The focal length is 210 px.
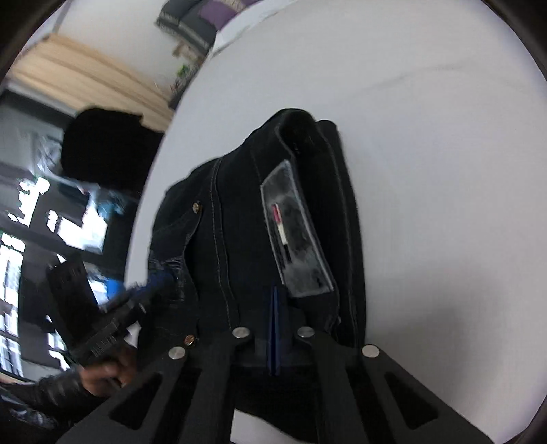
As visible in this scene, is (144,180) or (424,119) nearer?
(424,119)

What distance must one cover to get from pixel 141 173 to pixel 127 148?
0.719 ft

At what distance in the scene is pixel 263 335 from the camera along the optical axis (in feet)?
0.273

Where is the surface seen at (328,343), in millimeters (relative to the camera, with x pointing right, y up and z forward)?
(23, -43, 75)

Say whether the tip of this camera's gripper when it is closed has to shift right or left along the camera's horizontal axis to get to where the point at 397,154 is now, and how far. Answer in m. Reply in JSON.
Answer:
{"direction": "right", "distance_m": 0.073}

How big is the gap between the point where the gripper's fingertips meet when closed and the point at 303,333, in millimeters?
49

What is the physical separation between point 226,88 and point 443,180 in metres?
0.424

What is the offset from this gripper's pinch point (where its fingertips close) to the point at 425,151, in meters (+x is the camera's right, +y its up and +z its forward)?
(0.087, 0.085, -0.039)

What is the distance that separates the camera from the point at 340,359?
0.207 ft

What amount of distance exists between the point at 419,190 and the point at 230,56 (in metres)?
0.755

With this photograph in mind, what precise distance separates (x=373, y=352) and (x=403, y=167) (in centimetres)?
9.7

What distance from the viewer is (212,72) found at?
0.573 m

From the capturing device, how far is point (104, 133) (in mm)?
963

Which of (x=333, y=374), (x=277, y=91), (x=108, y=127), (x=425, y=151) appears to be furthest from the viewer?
(x=108, y=127)

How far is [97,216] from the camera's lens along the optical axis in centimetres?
203.6

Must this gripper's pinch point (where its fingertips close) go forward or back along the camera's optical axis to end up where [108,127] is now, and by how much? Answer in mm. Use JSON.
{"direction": "forward", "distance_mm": 844}

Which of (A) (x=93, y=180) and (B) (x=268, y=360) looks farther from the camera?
(A) (x=93, y=180)

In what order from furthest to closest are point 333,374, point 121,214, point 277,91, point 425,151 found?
point 121,214 > point 277,91 > point 425,151 > point 333,374

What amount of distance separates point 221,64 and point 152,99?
1.521 m

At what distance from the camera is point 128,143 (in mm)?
1105

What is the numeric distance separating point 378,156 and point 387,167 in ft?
0.034

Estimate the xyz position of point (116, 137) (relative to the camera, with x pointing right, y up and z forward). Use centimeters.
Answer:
(-106.1, 67.0, 102.8)

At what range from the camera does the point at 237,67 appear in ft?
1.273

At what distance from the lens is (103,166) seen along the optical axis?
102.4 centimetres

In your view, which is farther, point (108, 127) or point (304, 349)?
point (108, 127)

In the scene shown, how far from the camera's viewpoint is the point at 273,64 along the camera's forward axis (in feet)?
0.832

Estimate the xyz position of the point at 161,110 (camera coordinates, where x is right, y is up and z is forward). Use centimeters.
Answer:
(-105.5, 119.9, 155.4)
